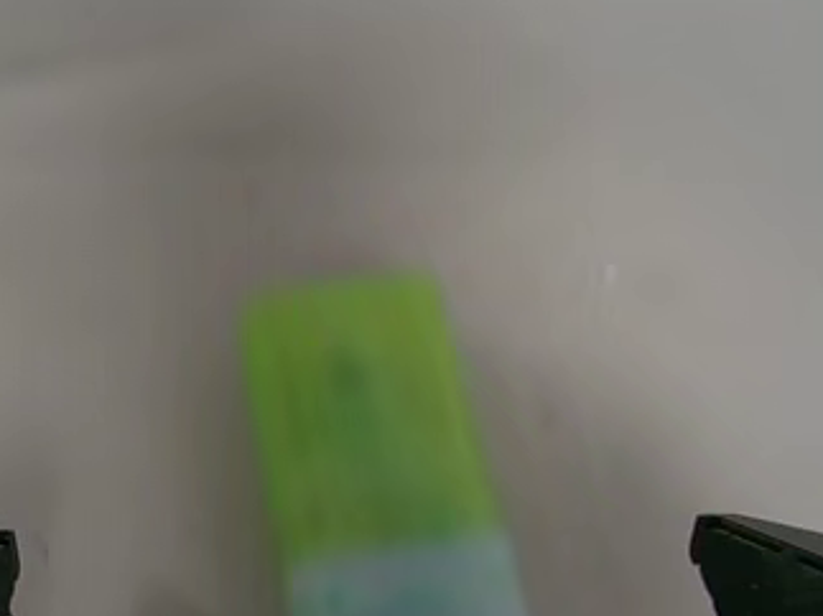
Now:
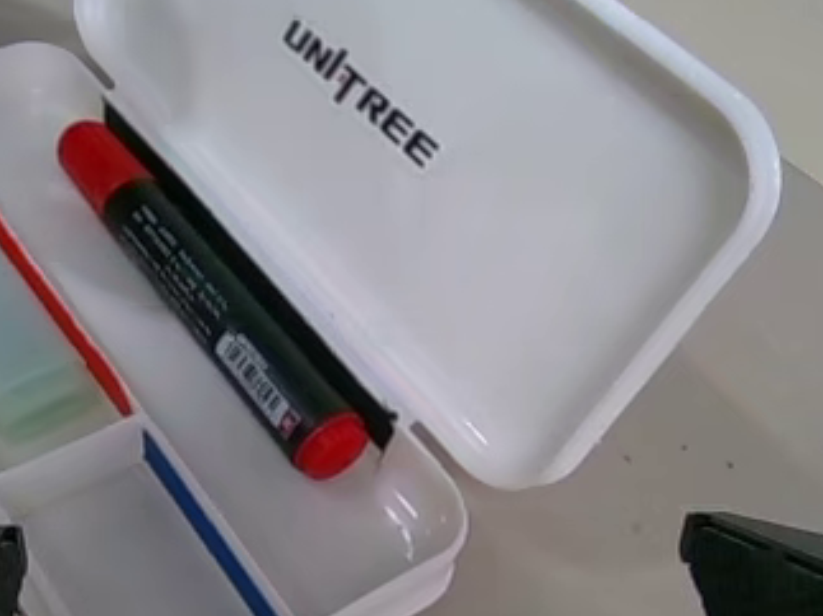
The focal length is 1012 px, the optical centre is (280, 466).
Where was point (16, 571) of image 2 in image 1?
on the gripper
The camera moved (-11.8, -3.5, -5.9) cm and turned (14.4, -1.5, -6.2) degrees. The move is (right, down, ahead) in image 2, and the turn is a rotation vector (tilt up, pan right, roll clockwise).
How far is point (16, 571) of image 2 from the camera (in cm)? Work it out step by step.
Match in image 1: it moves with the camera, so can't triangulate
Estimated depth ≈ 10.1 cm
